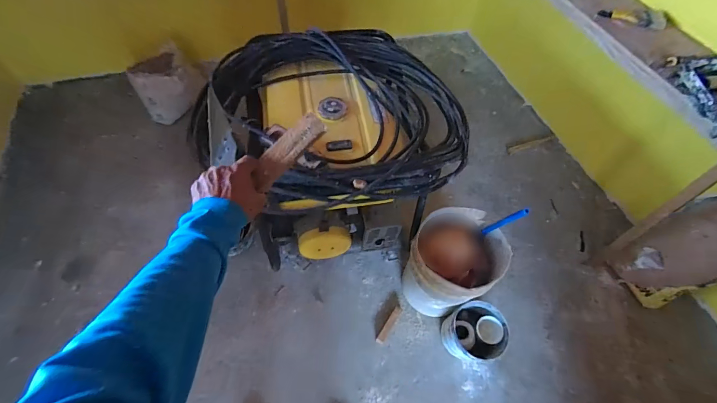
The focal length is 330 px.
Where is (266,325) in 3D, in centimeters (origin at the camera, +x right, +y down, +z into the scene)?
(-36.7, 49.6, 131.5)

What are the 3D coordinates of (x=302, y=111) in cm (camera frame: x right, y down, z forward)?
(-17.8, -28.7, 105.0)

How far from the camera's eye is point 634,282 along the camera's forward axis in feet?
4.786

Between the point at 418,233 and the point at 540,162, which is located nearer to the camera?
the point at 418,233

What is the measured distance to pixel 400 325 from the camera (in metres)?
1.342

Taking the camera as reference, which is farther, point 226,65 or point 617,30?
point 617,30

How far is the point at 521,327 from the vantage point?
137.4 centimetres

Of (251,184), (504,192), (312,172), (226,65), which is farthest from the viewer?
(504,192)

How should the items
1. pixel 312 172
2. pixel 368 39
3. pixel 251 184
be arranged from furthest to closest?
pixel 368 39
pixel 312 172
pixel 251 184

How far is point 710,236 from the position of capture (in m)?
1.214

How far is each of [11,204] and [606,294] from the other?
106.16 inches

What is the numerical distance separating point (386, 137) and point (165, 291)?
0.804 meters

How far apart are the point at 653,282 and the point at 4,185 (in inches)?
115.59

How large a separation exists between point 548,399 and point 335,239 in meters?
1.005

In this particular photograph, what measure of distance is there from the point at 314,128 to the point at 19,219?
174.4 centimetres

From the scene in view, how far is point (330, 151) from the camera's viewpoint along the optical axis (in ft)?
3.205

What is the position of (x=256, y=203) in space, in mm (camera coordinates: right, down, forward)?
(-154, 3, 493)

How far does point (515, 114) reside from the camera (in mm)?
2090

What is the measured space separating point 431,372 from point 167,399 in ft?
3.895

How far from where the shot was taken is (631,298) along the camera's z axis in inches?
57.47

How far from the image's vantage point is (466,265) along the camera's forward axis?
1.155m

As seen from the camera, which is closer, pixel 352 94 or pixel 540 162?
pixel 352 94

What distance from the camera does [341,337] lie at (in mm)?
1325
